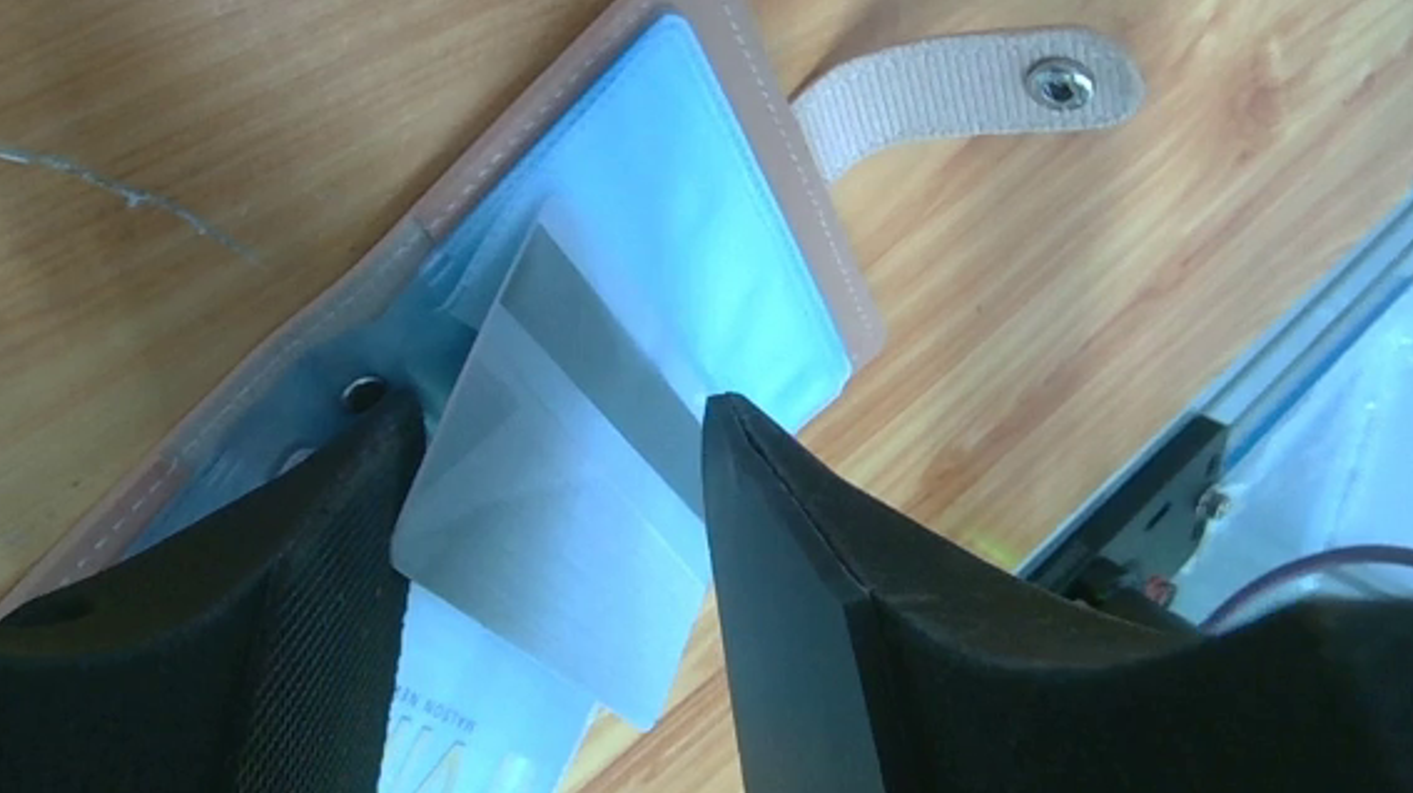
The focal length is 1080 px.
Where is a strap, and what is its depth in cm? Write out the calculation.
Position in the image: (1003, 81)
Endpoints: (802, 125), (1129, 61)
Size in pixels = sqrt((1129 - 802)^2 + (125 - 61)^2) = 333 px
Real size: about 5.1 cm
Distance from the camera = focal length * real size / size in pixels = 1080 * 5.1 / 333 = 16.5 cm
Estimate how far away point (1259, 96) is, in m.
0.301
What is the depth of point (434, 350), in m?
0.152
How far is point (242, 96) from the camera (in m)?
0.124
